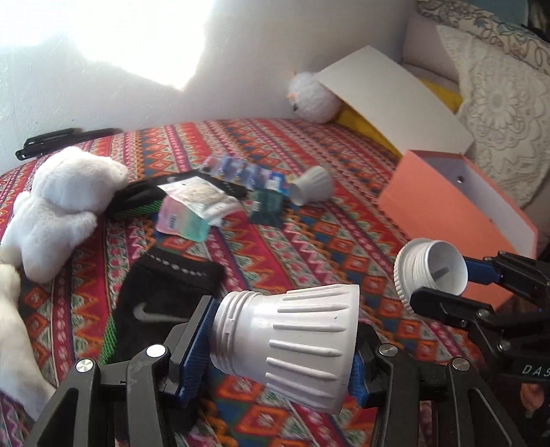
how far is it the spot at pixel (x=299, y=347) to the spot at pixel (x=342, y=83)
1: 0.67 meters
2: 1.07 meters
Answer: 1
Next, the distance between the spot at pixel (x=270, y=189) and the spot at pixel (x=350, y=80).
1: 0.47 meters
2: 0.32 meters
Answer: 1
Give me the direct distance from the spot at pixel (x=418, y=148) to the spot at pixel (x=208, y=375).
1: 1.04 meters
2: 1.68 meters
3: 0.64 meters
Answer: 3
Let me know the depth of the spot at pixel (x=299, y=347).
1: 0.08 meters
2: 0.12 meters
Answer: 1
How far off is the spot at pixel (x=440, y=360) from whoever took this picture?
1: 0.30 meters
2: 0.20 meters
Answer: 2
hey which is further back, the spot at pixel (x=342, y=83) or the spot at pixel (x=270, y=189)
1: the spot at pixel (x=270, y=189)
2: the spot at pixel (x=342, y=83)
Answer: 2
